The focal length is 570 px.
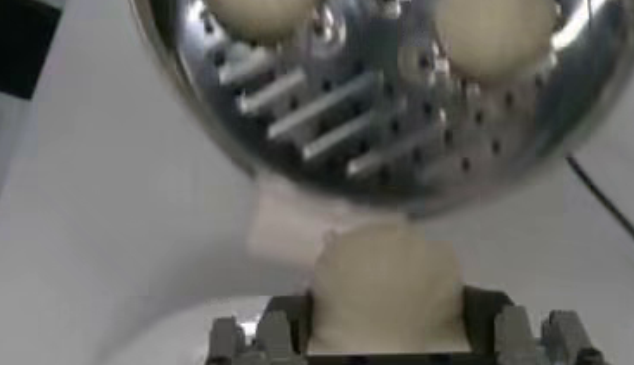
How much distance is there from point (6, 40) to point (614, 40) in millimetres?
942

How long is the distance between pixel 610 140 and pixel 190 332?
42.0 centimetres

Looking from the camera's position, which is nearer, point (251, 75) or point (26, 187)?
point (251, 75)

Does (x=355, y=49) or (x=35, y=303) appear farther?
(x=35, y=303)

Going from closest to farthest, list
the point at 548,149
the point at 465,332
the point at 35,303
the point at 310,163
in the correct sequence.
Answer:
the point at 465,332 < the point at 548,149 < the point at 310,163 < the point at 35,303

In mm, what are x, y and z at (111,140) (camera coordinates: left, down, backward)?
(181, -37, -526)

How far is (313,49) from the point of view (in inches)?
14.95

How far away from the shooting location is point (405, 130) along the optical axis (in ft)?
1.223

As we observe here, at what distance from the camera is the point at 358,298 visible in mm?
227

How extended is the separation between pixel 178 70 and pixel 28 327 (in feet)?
1.010

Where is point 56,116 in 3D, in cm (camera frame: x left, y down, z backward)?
(23.0, -5.8, -52.8)

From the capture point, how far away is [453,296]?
228 mm

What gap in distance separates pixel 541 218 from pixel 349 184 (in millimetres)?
239

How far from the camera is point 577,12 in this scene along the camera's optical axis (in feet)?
1.173

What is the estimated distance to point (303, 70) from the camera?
378 mm

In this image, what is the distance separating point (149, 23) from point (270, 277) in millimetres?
265

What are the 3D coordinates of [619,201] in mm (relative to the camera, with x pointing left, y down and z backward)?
(-286, 18, -512)

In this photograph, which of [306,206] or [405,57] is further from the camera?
[405,57]

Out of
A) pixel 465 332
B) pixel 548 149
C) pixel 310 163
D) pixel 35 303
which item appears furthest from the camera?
pixel 35 303

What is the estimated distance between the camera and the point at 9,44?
3.180 feet

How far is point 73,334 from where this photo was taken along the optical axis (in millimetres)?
509

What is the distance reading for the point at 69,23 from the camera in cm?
53.6

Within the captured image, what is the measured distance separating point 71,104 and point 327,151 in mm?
278
